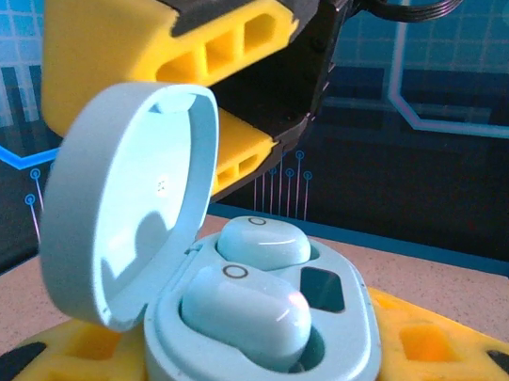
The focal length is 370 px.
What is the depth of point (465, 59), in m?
0.55
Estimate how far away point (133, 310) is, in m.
0.06
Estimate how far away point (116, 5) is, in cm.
7.2
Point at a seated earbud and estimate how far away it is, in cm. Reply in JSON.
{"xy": [243, 307], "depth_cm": 5.2}
